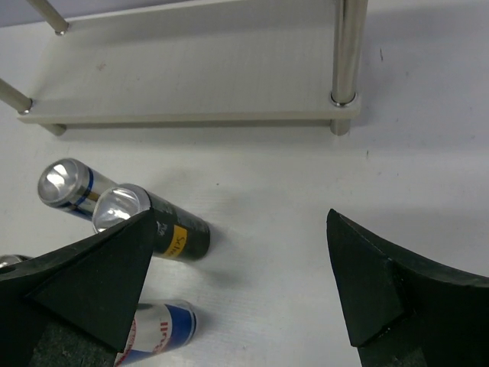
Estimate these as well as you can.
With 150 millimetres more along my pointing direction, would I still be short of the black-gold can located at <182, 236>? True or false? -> false
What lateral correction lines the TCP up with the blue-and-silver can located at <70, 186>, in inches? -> left 6.6 inches
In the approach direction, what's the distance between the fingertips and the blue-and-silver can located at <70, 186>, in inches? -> 3.8 inches
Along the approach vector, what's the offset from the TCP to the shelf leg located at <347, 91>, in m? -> 0.193 metres
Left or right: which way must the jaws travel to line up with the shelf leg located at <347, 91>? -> right
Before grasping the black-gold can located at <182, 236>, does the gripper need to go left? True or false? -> true
